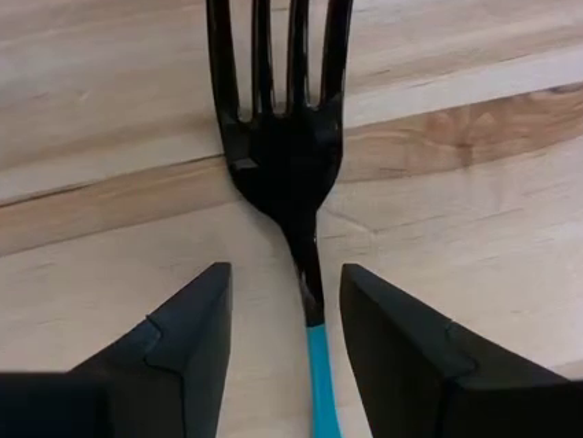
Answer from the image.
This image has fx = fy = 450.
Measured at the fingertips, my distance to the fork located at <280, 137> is 3.8 centimeters.
